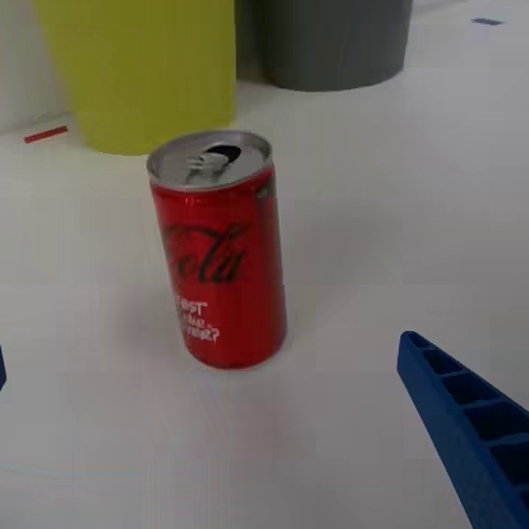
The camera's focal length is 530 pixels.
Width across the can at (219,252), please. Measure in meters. 0.050 m
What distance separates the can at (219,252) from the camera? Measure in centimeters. 21.5 cm
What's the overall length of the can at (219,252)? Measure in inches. 4.4 in
